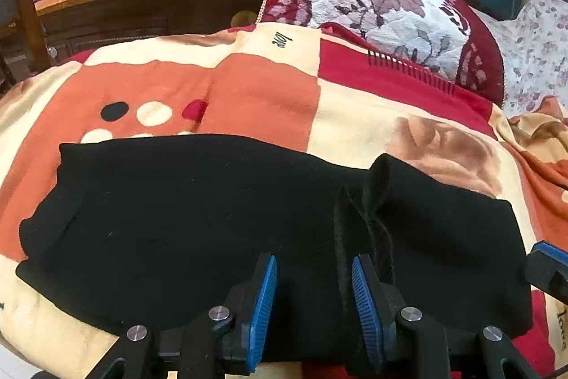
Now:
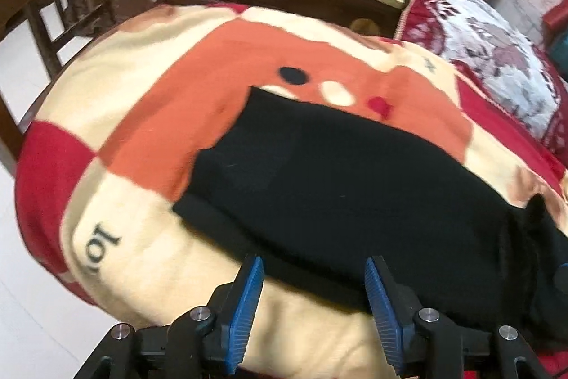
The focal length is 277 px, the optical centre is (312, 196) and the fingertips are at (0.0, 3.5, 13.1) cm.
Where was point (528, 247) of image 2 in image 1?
[375, 232]
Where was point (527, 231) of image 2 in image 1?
[374, 210]
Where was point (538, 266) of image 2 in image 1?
[394, 252]
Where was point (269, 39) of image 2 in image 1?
[101, 80]
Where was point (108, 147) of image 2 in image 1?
out of view
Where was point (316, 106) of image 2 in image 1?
[113, 142]
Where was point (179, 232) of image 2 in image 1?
[31, 291]
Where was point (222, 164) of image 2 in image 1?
[29, 230]
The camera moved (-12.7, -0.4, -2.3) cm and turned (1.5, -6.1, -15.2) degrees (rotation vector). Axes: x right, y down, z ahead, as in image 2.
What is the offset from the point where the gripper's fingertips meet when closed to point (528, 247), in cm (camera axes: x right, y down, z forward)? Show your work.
In image 1: (375, 232)
Lens distortion: too large to triangulate
Depth by eye: about 16.4 cm
Right of the camera: about 16.8 cm
Down from the camera: about 4.0 cm
Offset = (right, down, depth) - fingertips = (16.8, 4.0, 16.4) - (0.0, 3.5, 13.1) = (16.8, 0.5, 3.3) cm
Between the fingers? no
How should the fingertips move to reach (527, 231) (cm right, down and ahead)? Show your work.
In image 1: (374, 210)
Lens distortion: too large to triangulate
Depth by eye: about 17.0 cm
Right of the camera: about 17.1 cm
Down from the camera: about 2.7 cm
Offset = (right, down, depth) - fingertips = (17.1, 2.7, 17.0) - (0.0, 3.5, 13.1) = (17.1, -0.8, 3.9) cm
Between the fingers? no
